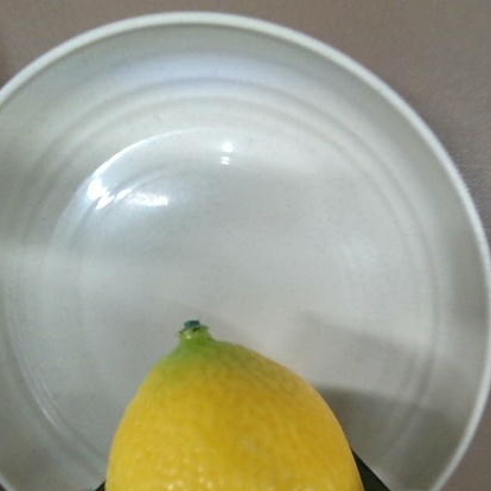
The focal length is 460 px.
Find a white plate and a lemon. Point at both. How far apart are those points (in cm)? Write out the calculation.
White plate: pixel (177, 169), depth ≈ 16.2 cm
Lemon: pixel (233, 473), depth ≈ 9.3 cm
Difference in the image plane ≈ 8.4 cm
Depth difference = 16.2 - 9.3 = 6.9 cm
Straight-line distance = √(difference in the image plane² + depth difference²) = √(8.4² + 6.9²) = 10.9 cm
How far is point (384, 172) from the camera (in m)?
0.15
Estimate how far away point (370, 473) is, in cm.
13.1
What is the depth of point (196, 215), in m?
0.17
